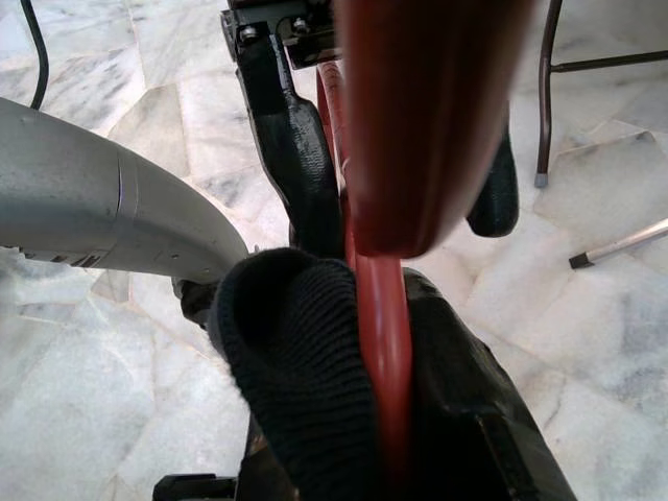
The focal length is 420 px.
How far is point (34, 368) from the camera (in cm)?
86.7
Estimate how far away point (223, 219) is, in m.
0.401
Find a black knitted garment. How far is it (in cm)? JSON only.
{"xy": [284, 312], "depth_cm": 6.7}
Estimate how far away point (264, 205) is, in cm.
97.1
